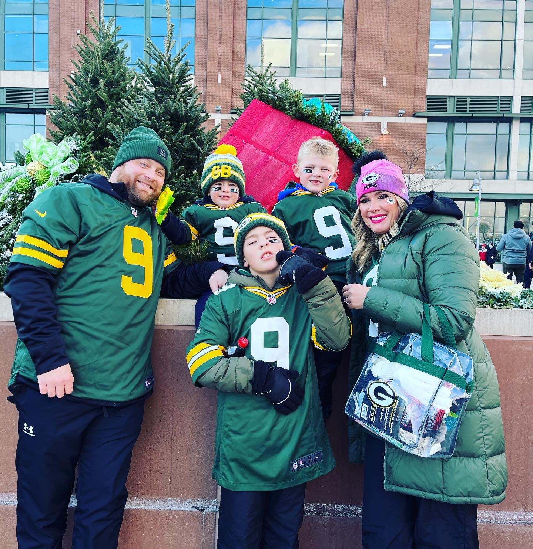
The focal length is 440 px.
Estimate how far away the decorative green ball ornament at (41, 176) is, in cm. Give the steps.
Edges: (33, 180), (50, 171)
Physical span: about 14.4 cm
Apparent span = sqrt((50 - 33)^2 + (180 - 171)^2) = 19 px
Depth = focal length * physical span / apparent span = 440 * 14.4 / 19 = 333.5 cm
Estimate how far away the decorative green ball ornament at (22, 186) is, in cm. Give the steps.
Edges: (23, 177), (23, 194)
Physical span: about 12.7 cm
Apparent span = 194 - 177 = 17 px
Depth = focal length * physical span / apparent span = 440 * 12.7 / 17 = 328.7 cm
